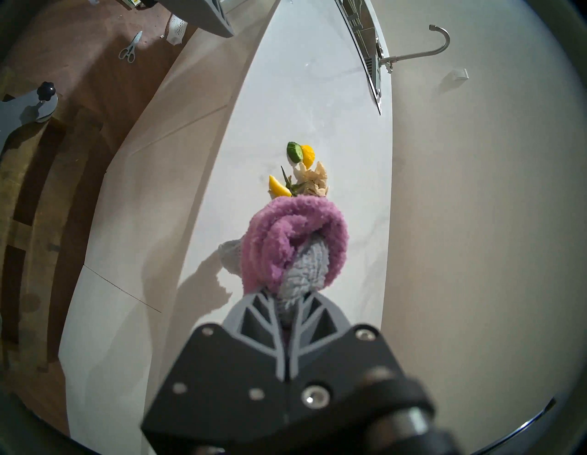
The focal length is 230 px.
Input: What depth does the camera see point column 214, row 263 at?
Output: The depth is 18.4 cm.
Input: What depth does the camera see point column 113, row 113 at?
Output: The depth is 76.0 cm.
Input: What depth does the camera see point column 414, row 120 at?
Output: The depth is 110.6 cm.
Input: What depth does the camera see point column 407, row 260 at?
Output: The depth is 95.3 cm.
Input: What depth does the camera see point column 314, row 233 at?
Output: The depth is 10.9 cm.
